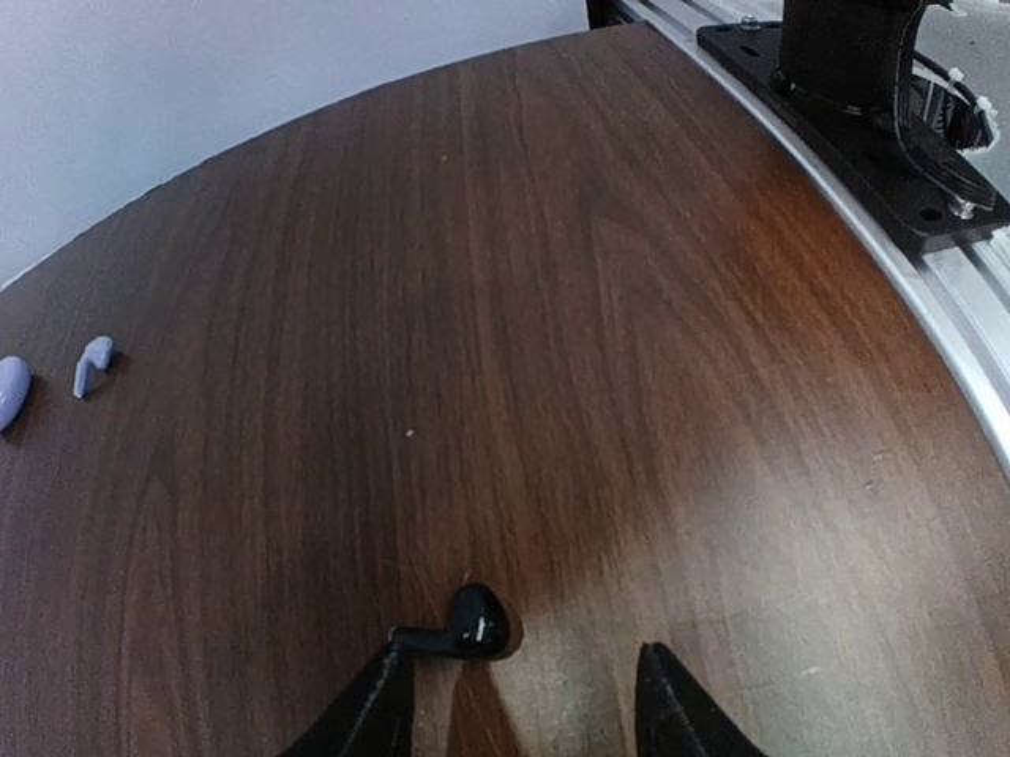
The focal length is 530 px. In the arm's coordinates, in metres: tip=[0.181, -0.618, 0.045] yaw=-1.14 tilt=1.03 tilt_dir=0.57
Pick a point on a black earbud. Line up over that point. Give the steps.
Black earbud: pixel (466, 623)
Where the gripper would land: (547, 677)
Error right in the image ≈ -0.017 m
Error up in the image ≈ 0.012 m
Image right, in the arm's axes = (cos(yaw), sin(yaw)) = (cos(-1.14), sin(-1.14)) = (0.418, -0.909)
Image up, in the arm's axes = (-sin(yaw), cos(yaw)) = (0.909, 0.418)
Move = error right * image right + error up * image up = -0.017 * (0.418, -0.909) + 0.012 * (0.909, 0.418) = (0.004, 0.020) m
Goal = tip + move = (0.181, -0.618) + (0.004, 0.020) = (0.185, -0.598) m
Length of the move = sqrt(0.004^2 + 0.020^2) = 0.02040 m
Lined up to begin with (within 0.02 m)? 0.02040 >= 0.02, so no
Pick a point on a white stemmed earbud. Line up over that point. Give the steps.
White stemmed earbud: pixel (90, 360)
Where the gripper would land: (547, 677)
Error right in the image ≈ -0.221 m
Error up in the image ≈ 0.119 m
Image right, in the arm's axes = (cos(yaw), sin(yaw)) = (cos(-1.14), sin(-1.14)) = (0.418, -0.909)
Image up, in the arm's axes = (-sin(yaw), cos(yaw)) = (0.909, 0.418)
Move = error right * image right + error up * image up = -0.221 * (0.418, -0.909) + 0.119 * (0.909, 0.418) = (0.016, 0.251) m
Goal = tip + move = (0.181, -0.618) + (0.016, 0.251) = (0.197, -0.367) m
Length of the move = sqrt(0.016^2 + 0.251^2) = 0.252 m
Lined up to begin with (within 0.02 m)? 0.252 >= 0.02, so no
